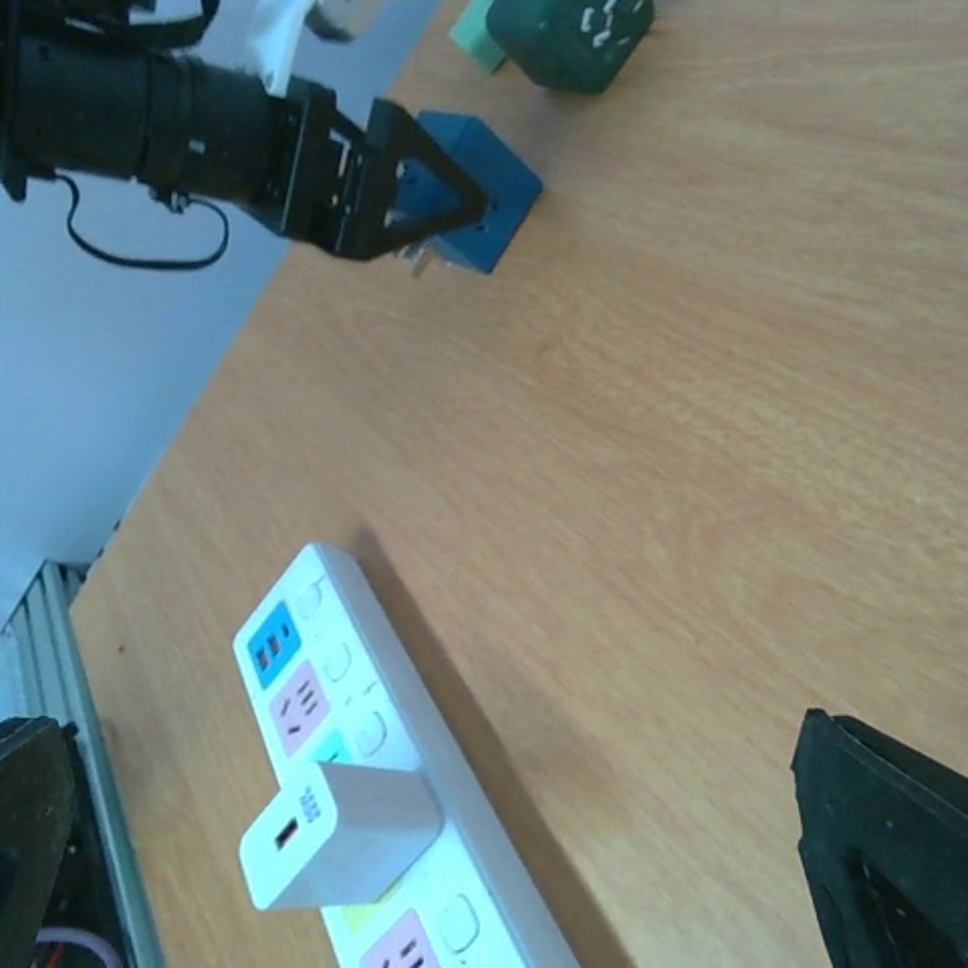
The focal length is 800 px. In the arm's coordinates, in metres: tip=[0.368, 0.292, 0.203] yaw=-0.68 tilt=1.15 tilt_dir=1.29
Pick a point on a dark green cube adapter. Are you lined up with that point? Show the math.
Dark green cube adapter: at (571, 45)
Spot straight below the gripper: (883, 873)
Error right in the image ≈ -0.031 m
Error up in the image ≈ 0.374 m
Image right, in the arm's axes = (cos(yaw), sin(yaw)) = (cos(-0.68), sin(-0.68)) = (0.778, -0.629)
Image up, in the arm's axes = (-sin(yaw), cos(yaw)) = (0.629, 0.778)
Move = error right × image right + error up × image up = -0.031 × (0.778, -0.629) + 0.374 × (0.629, 0.778) = (0.211, 0.310) m
Target = tip + move = (0.368, 0.292) + (0.211, 0.310) = (0.579, 0.602) m
Distance to move = √(0.211² + 0.310²) = 0.375 m
Lined up (within 0.02 m)? 0.375 ≥ 0.02, so no
